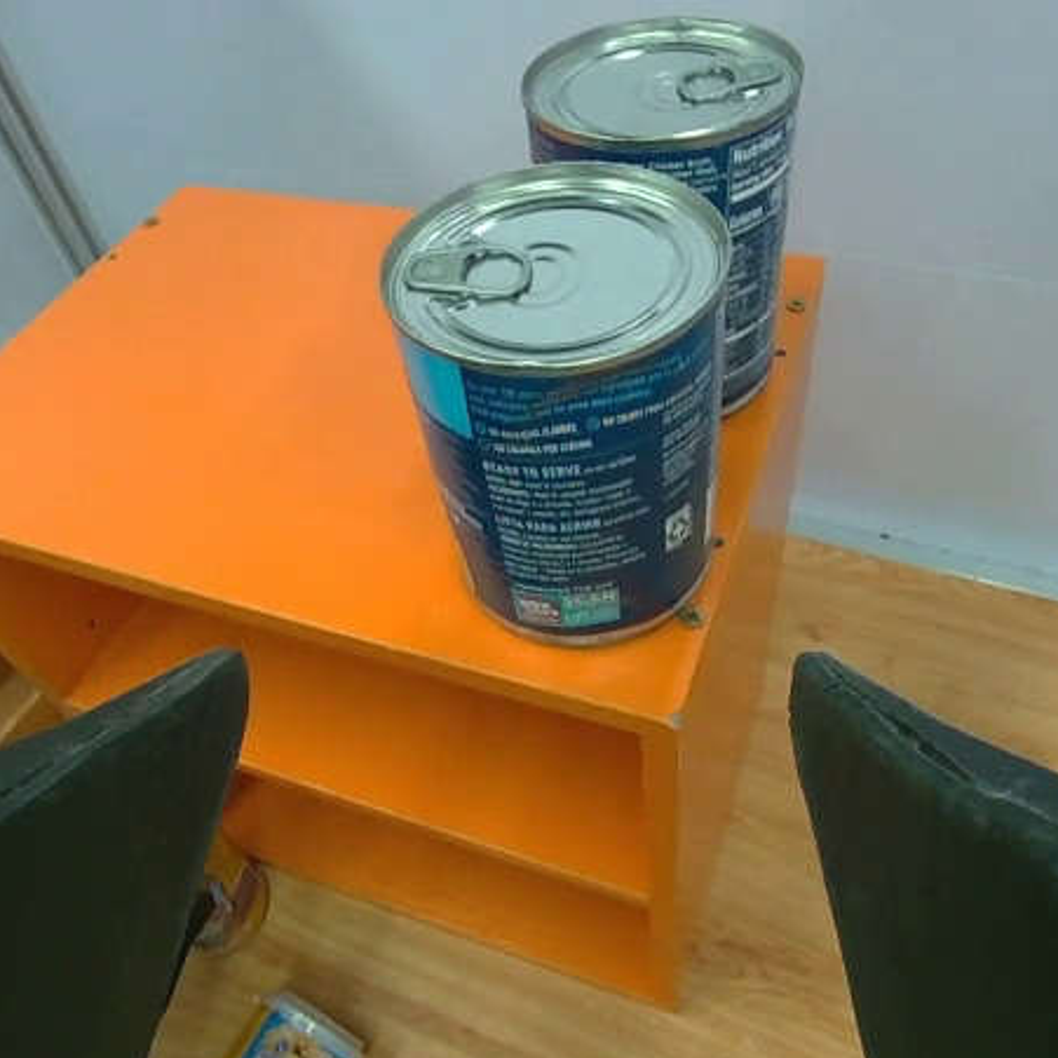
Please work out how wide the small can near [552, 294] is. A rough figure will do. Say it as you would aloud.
three inches
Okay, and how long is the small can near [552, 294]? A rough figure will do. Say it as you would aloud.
five inches
